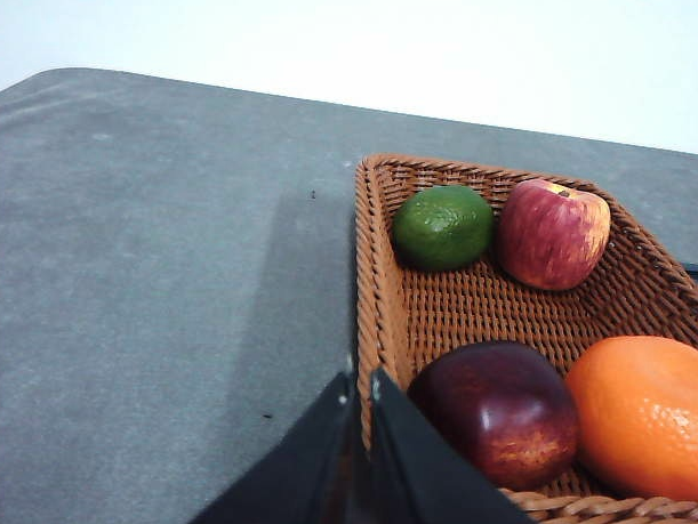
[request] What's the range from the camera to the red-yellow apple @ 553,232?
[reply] about 32.6 centimeters
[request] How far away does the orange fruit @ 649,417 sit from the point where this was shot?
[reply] about 20.1 centimeters
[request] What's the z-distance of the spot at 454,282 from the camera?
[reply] about 35.7 centimeters
